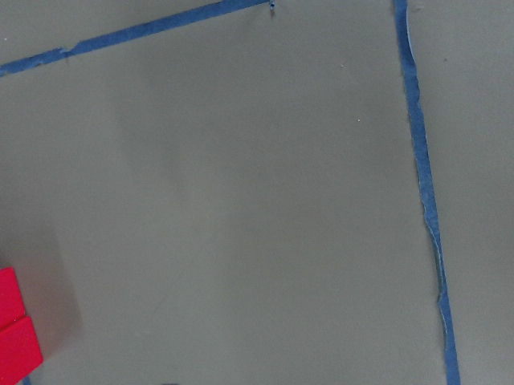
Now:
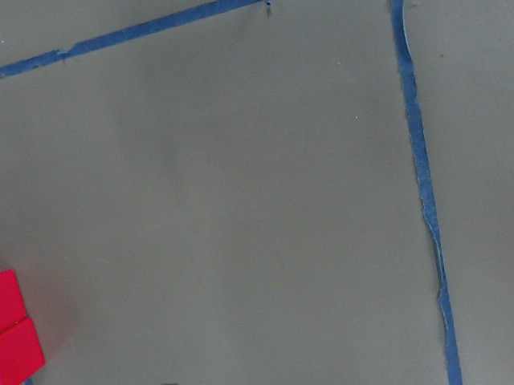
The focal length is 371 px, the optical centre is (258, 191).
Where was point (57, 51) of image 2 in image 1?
[60, 50]
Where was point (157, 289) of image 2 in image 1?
[156, 289]
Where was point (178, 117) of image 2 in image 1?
[180, 117]
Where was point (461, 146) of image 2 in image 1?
[463, 150]
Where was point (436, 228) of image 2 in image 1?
[437, 232]
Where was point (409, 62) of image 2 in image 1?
[412, 66]
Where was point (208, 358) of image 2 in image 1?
[206, 359]
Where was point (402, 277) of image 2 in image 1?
[402, 281]
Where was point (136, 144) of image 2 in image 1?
[137, 144]
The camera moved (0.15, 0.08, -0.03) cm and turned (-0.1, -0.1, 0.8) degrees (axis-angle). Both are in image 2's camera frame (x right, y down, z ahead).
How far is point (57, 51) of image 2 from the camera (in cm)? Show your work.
Same point in image 1: (60, 50)
Lens distortion: small
With the camera's turn undone = (60, 50) rotated by (0.1, 0.1, -0.8) degrees = (59, 52)
Parallax in x = 59 - 57 = 2 px, too small to triangulate
Depth ≈ 32.0 cm
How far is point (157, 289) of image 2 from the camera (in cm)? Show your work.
Same point in image 1: (156, 289)
Lens distortion: small
With the camera's turn undone = (156, 289) rotated by (0.1, 0.1, -0.8) degrees = (158, 290)
Parallax in x = 158 - 157 = 1 px, too small to triangulate
Depth ≈ 33.4 cm
